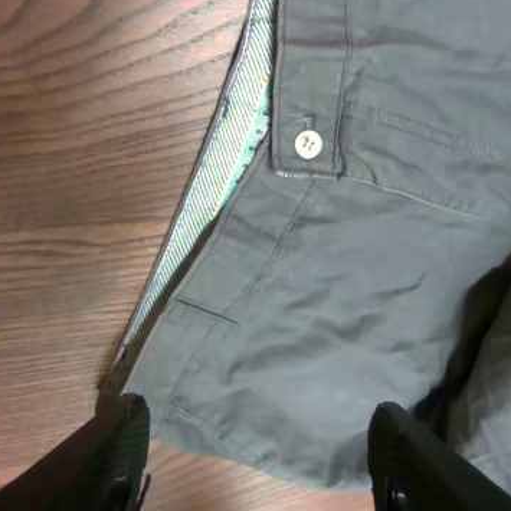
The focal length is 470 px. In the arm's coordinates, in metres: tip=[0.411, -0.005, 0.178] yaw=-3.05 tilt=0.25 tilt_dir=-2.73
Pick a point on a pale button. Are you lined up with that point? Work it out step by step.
Pale button: pixel (307, 138)
Where the gripper would land: (183, 193)
Offset right in the picture ≈ 0.071 m
Offset up in the picture ≈ 0.029 m
Picture right, in the arm's axes = (cos(yaw), sin(yaw)) = (cos(-3.05), sin(-3.05)) = (-0.996, -0.091)
Picture up, in the arm's axes = (-sin(yaw), cos(yaw)) = (0.091, -0.996)
Move = offset right · picture right + offset up · picture up = 0.071 · (-0.996, -0.091) + 0.029 · (0.091, -0.996) = (-0.068, -0.035) m
New position = tip + move = (0.411, -0.005) + (-0.068, -0.035) = (0.343, -0.040) m
Length of the move = √((-0.068)² + (-0.035)²) = 0.076 m
Lined up (within 0.02 m)? 0.076 ≥ 0.02, so no
